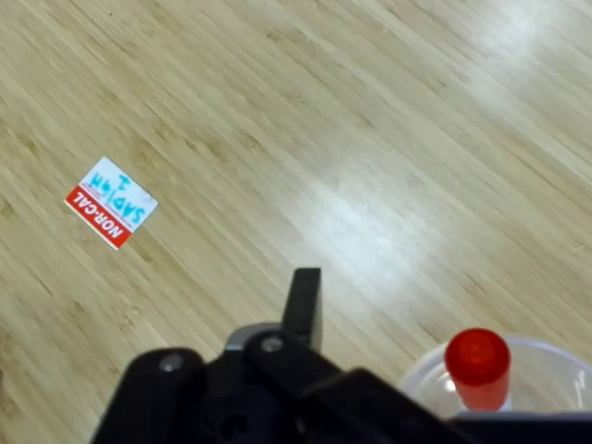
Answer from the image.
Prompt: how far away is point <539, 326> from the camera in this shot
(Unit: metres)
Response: 0.284 m

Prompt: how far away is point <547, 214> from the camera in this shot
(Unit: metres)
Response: 0.296 m

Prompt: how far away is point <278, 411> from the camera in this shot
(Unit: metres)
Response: 0.113 m

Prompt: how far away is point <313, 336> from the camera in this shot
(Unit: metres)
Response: 0.129 m

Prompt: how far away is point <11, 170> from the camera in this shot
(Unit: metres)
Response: 0.387 m

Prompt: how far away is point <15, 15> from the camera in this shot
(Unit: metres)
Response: 0.416 m

